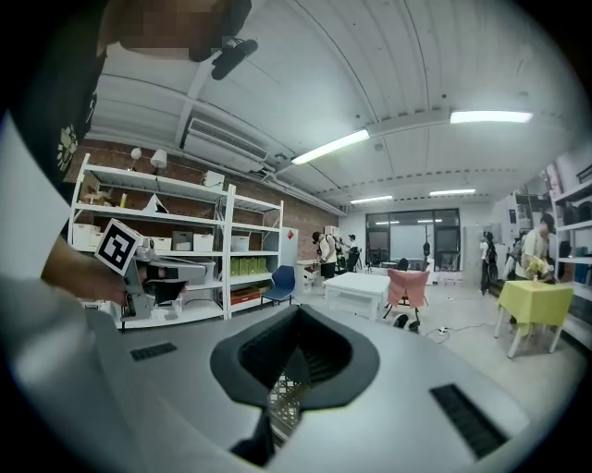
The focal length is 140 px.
sensor-to-point at column 216, row 285 distance: 1.65 m
distance from camera to the point at column 339, row 150: 2.18 m
distant one of the point at column 190, row 151, the point at column 265, row 211: The point at column 265, row 211
the point at column 275, row 272 depth: 2.26 m
